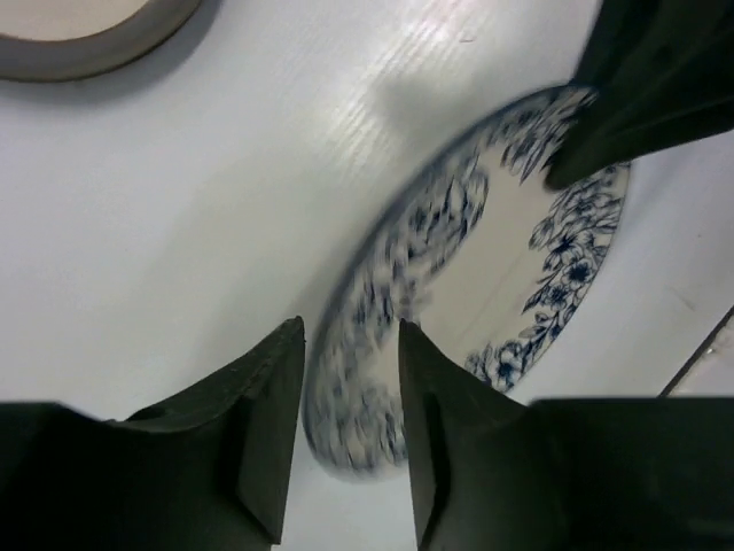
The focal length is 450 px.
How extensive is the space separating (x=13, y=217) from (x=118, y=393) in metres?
0.134

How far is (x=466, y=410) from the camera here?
0.250ft

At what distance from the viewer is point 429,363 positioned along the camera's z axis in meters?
0.104

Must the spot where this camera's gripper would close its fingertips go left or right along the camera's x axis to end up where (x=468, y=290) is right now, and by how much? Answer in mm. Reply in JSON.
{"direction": "right", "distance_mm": 58}

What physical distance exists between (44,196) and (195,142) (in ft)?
0.339

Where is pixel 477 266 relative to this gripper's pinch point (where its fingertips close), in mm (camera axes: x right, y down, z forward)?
(61, -23, 80)

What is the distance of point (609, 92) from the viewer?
176mm

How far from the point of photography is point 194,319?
30.8cm

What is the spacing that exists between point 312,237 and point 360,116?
8.6cm

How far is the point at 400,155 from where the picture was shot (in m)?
0.304

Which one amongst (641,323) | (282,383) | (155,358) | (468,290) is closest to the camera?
(282,383)

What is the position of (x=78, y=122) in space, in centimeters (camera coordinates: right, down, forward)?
(-18.6, -9.8, 28.2)

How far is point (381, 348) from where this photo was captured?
0.708 feet

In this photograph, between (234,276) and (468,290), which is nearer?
(468,290)

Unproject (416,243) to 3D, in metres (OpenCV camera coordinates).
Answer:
(0.019, -0.013, 0.186)

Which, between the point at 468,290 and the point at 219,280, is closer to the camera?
the point at 468,290

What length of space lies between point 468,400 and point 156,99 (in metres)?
0.288

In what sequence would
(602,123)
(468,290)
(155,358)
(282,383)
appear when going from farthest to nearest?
(155,358) → (468,290) → (602,123) → (282,383)

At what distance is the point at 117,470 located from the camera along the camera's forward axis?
45 mm

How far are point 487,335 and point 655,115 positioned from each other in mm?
147

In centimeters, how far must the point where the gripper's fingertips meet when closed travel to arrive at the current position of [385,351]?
7.5

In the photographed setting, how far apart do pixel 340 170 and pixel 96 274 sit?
0.580 ft

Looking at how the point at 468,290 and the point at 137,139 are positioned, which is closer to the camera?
the point at 468,290

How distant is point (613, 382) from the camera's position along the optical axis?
345mm

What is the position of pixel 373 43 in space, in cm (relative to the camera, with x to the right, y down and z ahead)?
(0.1, -15.2, 29.1)

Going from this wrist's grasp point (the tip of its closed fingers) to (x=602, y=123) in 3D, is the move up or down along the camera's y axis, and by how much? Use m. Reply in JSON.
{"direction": "up", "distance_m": 0.081}

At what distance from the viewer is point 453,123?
30.4 centimetres
